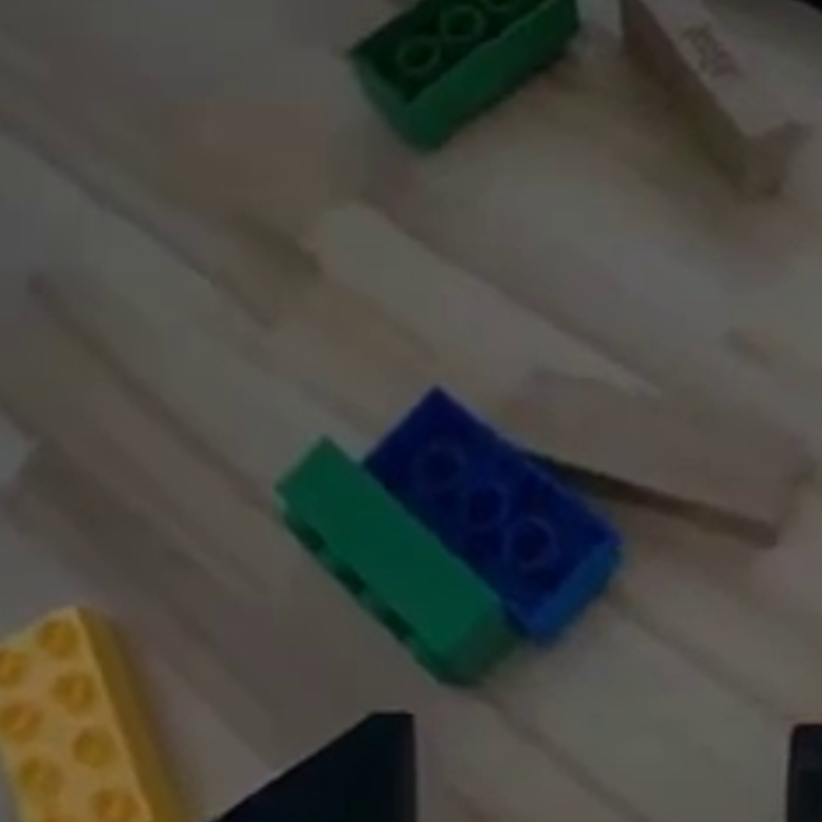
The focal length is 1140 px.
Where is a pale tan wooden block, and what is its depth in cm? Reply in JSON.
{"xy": [673, 33], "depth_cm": 31.9}
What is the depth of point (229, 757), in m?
0.30
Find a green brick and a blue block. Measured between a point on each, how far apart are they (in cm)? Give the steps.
Green brick: at (369, 540), depth ≈ 27.6 cm
Blue block: at (501, 508), depth ≈ 28.3 cm
Gap across the image ≈ 3.3 cm
Depth gap = 28.3 − 27.6 = 0.7 cm
Straight-line distance = √(gap across the image² + depth gap²) = √(3.3² + 0.7²) = 3.4 cm
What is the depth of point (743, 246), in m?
0.32
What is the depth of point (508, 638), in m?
0.28
